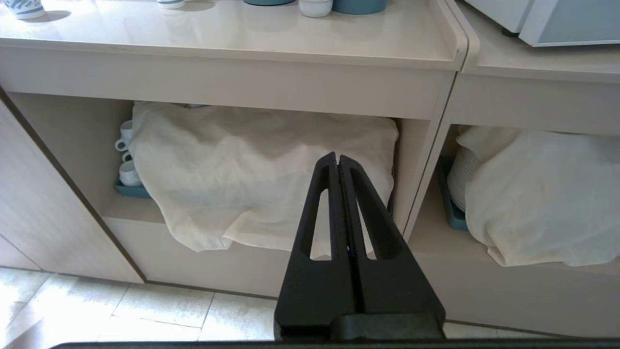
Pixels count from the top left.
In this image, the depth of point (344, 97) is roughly 515 mm.
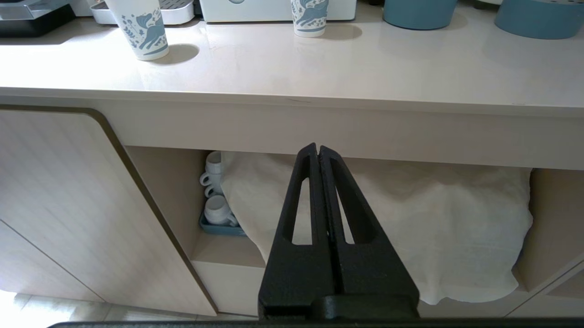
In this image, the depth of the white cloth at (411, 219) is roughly 645 mm.
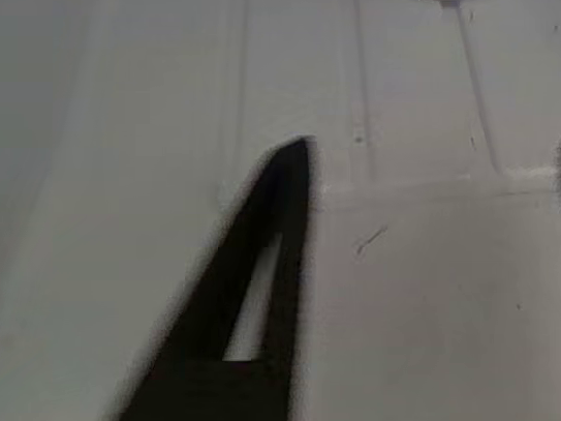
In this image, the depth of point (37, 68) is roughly 194 mm.
